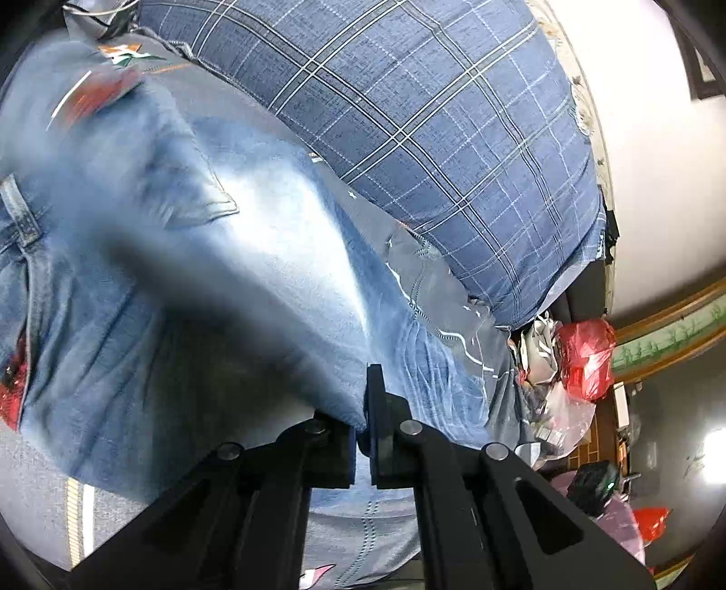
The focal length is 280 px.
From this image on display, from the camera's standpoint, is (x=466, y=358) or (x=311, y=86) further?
(x=466, y=358)

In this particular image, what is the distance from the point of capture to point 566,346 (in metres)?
0.65

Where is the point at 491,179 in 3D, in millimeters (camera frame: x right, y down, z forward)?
(214, -196, 391)

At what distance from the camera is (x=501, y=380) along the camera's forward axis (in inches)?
20.92

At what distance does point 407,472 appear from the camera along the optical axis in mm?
65

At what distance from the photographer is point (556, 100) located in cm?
29.4

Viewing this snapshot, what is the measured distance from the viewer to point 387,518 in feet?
0.66

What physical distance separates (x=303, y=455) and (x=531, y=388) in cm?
78.7

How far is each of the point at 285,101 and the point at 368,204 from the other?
189mm

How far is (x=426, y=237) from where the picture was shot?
463 millimetres

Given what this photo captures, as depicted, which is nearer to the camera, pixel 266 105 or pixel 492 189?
pixel 266 105

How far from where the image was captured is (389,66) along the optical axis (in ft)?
0.84

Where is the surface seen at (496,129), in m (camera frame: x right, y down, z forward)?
(0.208, -0.260, 0.332)

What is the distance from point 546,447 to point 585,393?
204 millimetres

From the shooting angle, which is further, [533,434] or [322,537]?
[533,434]

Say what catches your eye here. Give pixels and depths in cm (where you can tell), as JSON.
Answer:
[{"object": "grey patterned bedsheet", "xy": [436, 291], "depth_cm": 40.2}, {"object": "white wall", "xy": [658, 182]}]

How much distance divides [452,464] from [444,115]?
40.2 centimetres

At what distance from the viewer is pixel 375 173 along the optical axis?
37.3cm
